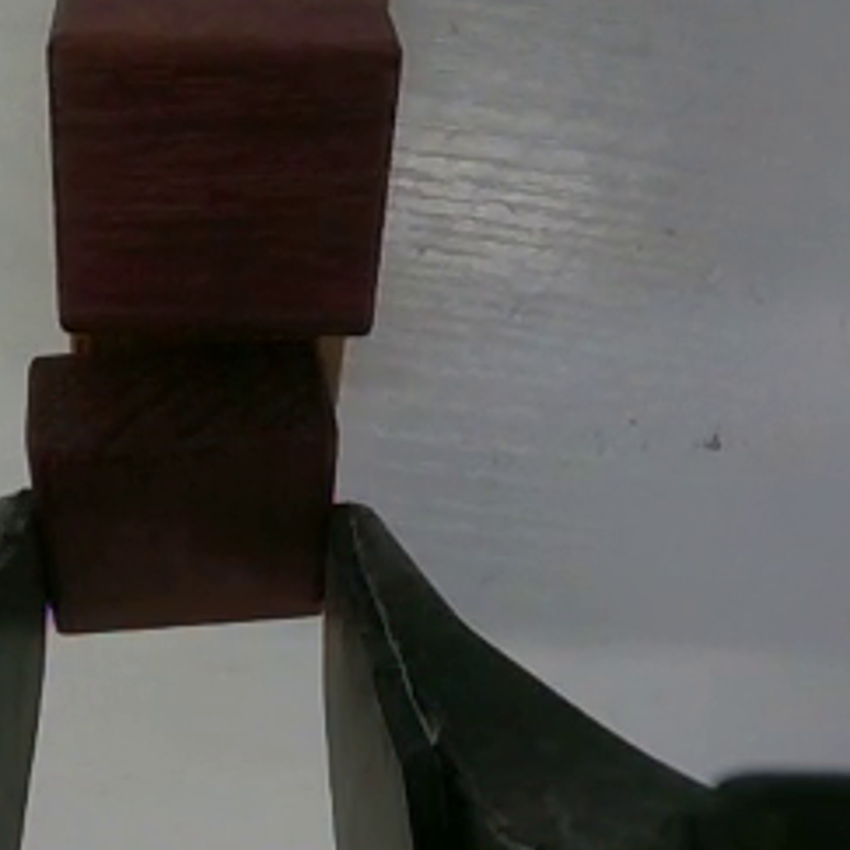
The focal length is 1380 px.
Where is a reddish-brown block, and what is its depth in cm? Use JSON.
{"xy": [180, 463], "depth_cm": 13.5}
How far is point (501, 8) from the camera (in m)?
0.142
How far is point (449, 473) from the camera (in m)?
0.179
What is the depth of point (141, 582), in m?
0.144
